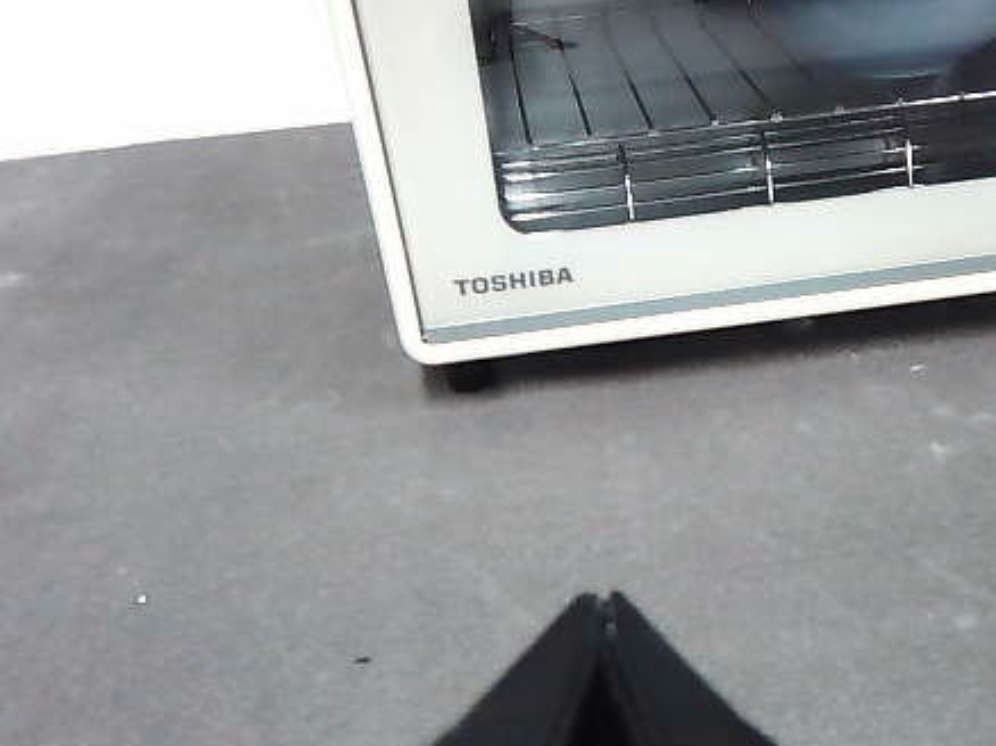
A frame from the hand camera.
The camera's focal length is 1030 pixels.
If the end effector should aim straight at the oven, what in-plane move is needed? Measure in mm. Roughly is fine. 8 to the left, 31 up
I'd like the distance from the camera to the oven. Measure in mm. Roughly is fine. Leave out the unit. 342
